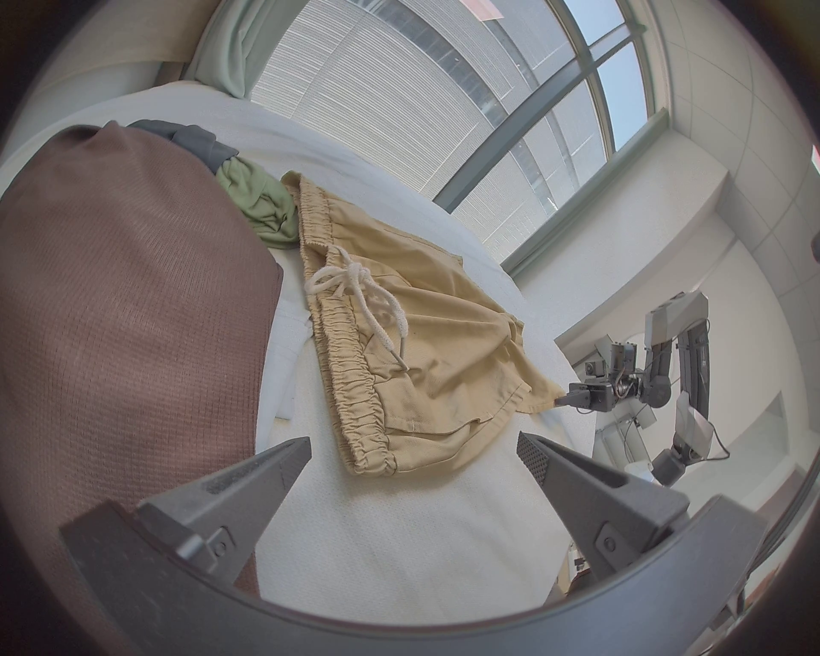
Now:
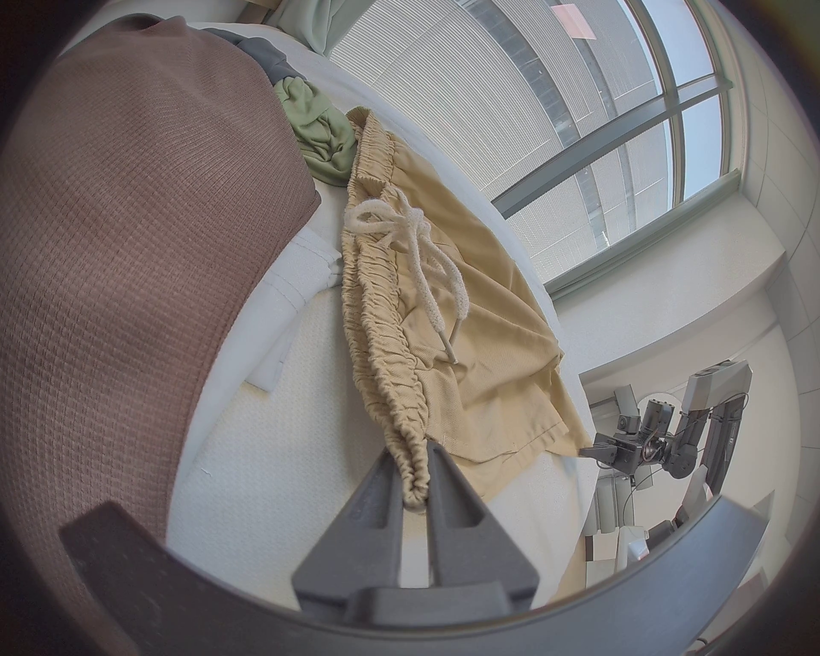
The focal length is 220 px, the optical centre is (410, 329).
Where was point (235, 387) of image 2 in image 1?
[271, 422]
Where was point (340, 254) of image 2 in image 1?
[309, 312]
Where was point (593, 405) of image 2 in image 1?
[578, 362]
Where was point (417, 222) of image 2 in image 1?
[357, 273]
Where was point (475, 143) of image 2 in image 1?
[408, 144]
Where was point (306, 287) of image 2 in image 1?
[295, 346]
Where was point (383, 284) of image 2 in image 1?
[343, 328]
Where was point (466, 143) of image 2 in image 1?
[400, 147]
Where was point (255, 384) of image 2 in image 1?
[281, 417]
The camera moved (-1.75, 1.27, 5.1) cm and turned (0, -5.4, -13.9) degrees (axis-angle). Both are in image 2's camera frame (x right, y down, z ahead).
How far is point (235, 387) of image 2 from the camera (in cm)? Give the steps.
In image 1: (271, 422)
Lens distortion: too large to triangulate
Depth by eye ≈ 6.1 cm
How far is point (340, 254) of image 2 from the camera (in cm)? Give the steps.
In image 1: (309, 312)
Lens distortion: small
Without the rotation = (309, 312) rotated by (0, 5.4, 13.9) degrees = (340, 292)
Shift in y = 292 − 254 = 38 px
Pixels from centre = 292 − 329 = -37 px
Depth = (focal length × move down − pixels from centre × move ahead) / shift = (220 × 1.27 − (-37) × 5.1) / 38 = (279.4 − (-188.7)) / 38 = 468.1 / 38 = 12.3 cm
